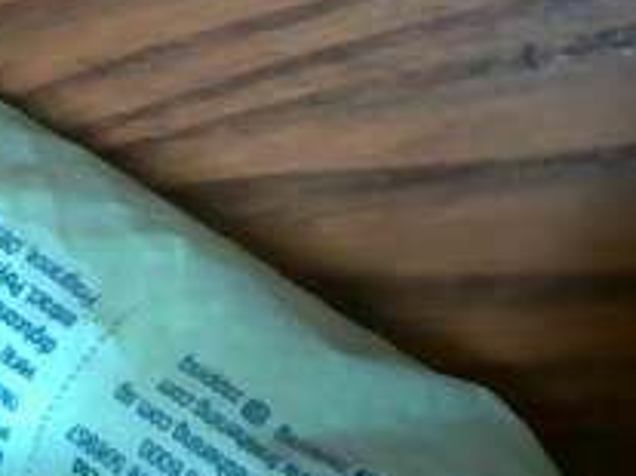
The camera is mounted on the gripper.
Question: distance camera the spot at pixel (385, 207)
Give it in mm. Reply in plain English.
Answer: Looking through the camera, the spot at pixel (385, 207) is about 87 millimetres away.

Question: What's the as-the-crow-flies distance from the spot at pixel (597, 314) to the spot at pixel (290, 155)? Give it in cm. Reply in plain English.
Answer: The direct distance between the spot at pixel (597, 314) and the spot at pixel (290, 155) works out to 2.8 centimetres.

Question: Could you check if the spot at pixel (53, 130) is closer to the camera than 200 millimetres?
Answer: Yes

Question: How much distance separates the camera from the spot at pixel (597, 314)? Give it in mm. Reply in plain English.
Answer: Looking through the camera, the spot at pixel (597, 314) is about 82 millimetres away.

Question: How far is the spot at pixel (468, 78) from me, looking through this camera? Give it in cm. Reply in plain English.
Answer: The spot at pixel (468, 78) appears at a camera distance of 8.0 centimetres.

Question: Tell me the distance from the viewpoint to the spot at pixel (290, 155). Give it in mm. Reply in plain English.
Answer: In this image, the depth of the spot at pixel (290, 155) is roughly 89 millimetres.

